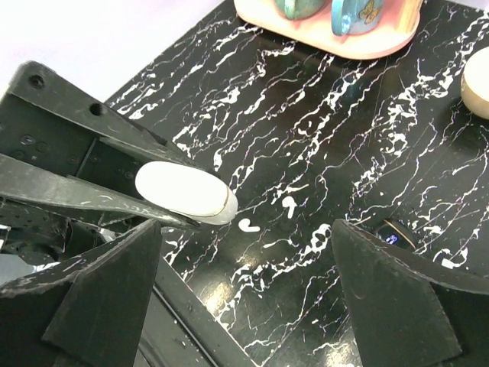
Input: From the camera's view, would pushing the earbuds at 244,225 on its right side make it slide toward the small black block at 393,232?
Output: no
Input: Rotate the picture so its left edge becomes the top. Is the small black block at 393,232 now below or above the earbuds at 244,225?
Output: below
